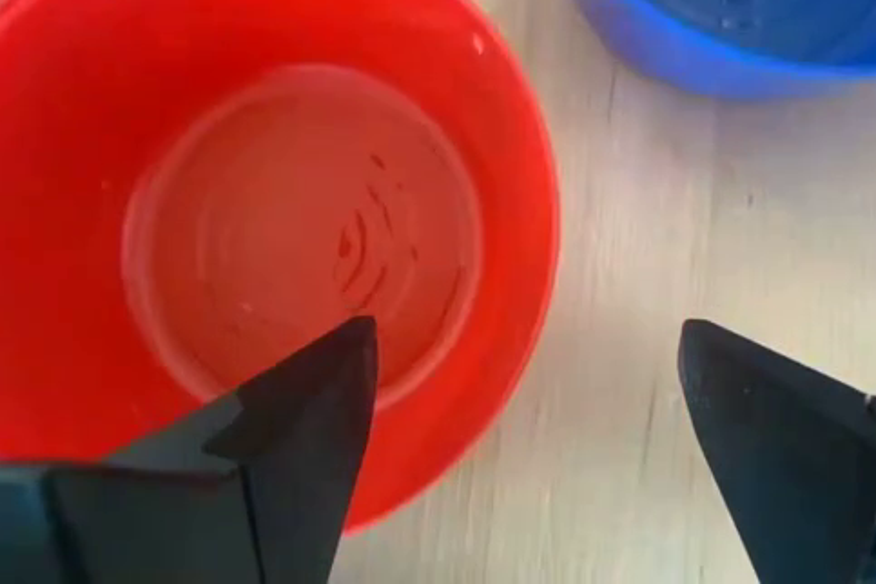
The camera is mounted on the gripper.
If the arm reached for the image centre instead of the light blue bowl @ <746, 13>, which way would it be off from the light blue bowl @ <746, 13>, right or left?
Left

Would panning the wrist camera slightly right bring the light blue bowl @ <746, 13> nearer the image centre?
Yes

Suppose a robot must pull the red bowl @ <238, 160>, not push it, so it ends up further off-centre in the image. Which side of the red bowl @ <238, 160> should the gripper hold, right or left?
Left

